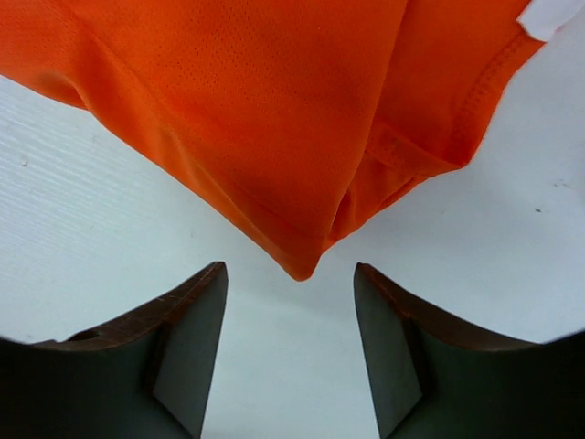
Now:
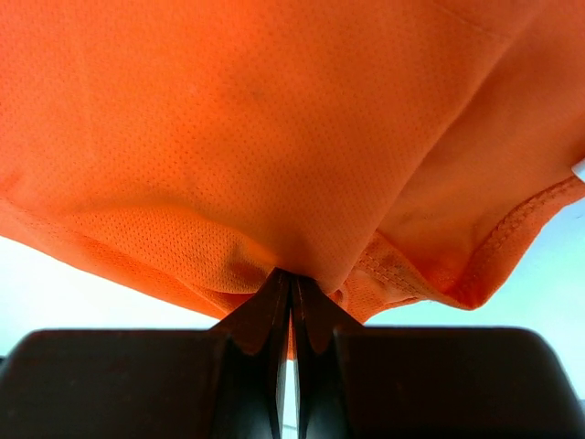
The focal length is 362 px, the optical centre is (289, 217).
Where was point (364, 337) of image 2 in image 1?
on the gripper
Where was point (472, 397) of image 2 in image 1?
on the gripper
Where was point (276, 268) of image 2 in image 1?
moved
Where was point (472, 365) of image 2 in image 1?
on the gripper
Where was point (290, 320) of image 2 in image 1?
on the gripper
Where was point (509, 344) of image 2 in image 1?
on the gripper
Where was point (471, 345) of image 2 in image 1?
on the gripper
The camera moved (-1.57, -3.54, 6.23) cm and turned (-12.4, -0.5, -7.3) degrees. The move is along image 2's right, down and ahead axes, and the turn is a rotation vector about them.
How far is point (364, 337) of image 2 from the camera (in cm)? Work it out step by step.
Same point in image 1: it moves with the camera, so can't triangulate
Estimated depth: about 3.2 cm
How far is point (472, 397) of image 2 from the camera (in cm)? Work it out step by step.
Same point in image 1: it moves with the camera, so can't triangulate
Estimated depth: about 2.9 cm
